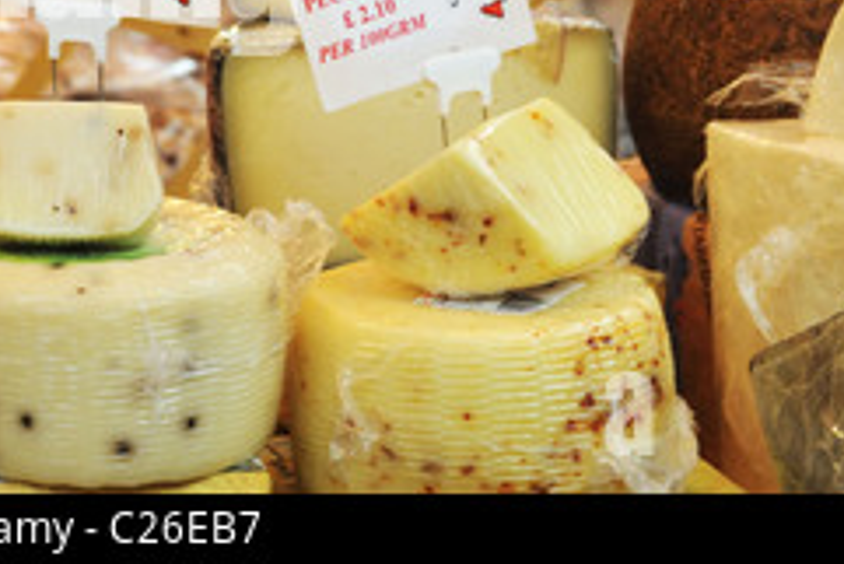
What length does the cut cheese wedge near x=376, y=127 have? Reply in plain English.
The longest visible dimension of the cut cheese wedge near x=376, y=127 is 0.22 meters.
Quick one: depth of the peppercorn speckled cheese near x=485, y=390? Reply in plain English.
By my estimate, the peppercorn speckled cheese near x=485, y=390 is 1.15 meters from the camera.
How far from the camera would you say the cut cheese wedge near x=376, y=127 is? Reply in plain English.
The cut cheese wedge near x=376, y=127 sits 1.37 meters from the camera.
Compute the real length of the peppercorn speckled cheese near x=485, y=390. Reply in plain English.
The longest side of the peppercorn speckled cheese near x=485, y=390 is approximately 0.18 meters.
